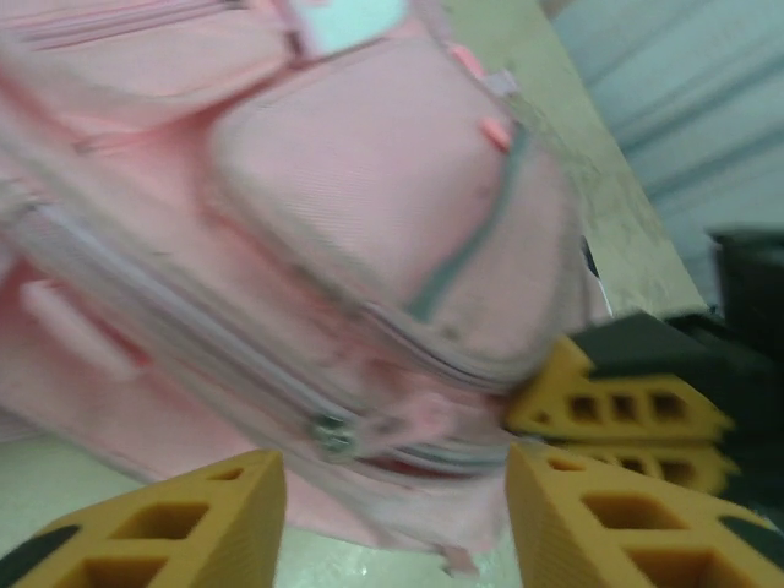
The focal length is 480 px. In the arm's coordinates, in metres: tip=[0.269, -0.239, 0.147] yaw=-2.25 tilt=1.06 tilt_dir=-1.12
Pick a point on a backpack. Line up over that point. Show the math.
Backpack: pixel (292, 238)
Going straight down, the gripper lands at: (278, 488)
Offset right in the picture ≈ -0.009 m, after correcting for the viewing angle (in raw pixels, the point is right of the landing spot)
Offset up in the picture ≈ 0.073 m
Picture right, in the arm's axes = (cos(yaw), sin(yaw)) = (cos(-2.25), sin(-2.25)) = (-0.628, -0.778)
Picture up, in the arm's axes = (-sin(yaw), cos(yaw)) = (0.778, -0.628)
Move = offset right * picture right + offset up * picture up = -0.009 * (-0.628, -0.778) + 0.073 * (0.778, -0.628) = (0.062, -0.039) m
Goal = tip + move = (0.269, -0.239) + (0.062, -0.039) = (0.331, -0.278) m
Distance to move = sqrt(0.062^2 + (-0.039)^2) = 0.073 m
Lined up already (within 0.02 m)? 0.073 >= 0.02, so no
